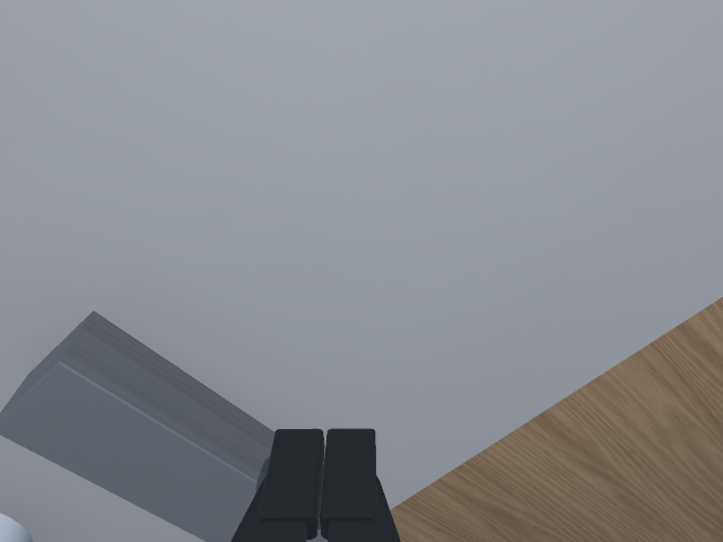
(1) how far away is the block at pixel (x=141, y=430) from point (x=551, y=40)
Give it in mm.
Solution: 183 millimetres.
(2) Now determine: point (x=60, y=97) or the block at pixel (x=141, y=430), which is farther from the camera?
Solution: The block at pixel (x=141, y=430).
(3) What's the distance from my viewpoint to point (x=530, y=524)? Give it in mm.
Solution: 1579 millimetres.
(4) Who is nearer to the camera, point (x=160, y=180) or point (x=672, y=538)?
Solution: Point (x=160, y=180).
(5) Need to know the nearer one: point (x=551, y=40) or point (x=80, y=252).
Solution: Point (x=551, y=40).
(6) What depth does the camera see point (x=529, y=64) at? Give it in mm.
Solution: 154 millimetres.
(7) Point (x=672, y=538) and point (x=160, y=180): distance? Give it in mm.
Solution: 2004 millimetres.
